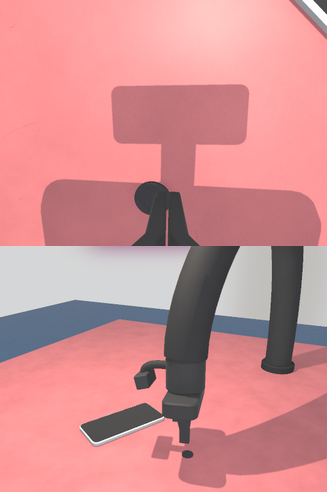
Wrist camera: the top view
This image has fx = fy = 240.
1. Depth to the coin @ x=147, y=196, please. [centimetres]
13.0 cm.
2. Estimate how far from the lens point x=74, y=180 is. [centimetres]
13.6 cm.
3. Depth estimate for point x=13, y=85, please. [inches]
4.9 in.
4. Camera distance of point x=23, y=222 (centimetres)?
14.8 cm.
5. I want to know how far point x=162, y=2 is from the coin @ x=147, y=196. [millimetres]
96 mm.
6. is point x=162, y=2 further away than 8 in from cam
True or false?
False.
